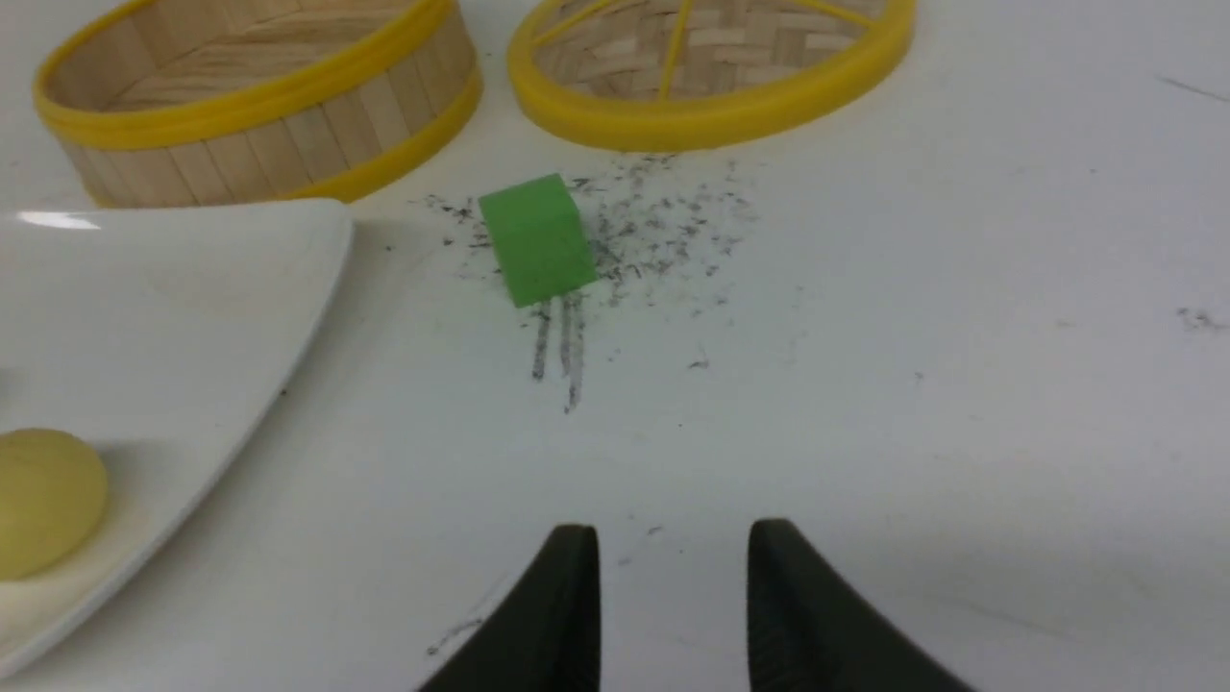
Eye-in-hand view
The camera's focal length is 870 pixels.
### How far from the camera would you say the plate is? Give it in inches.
15

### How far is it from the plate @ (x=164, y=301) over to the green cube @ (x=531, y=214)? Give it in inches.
7

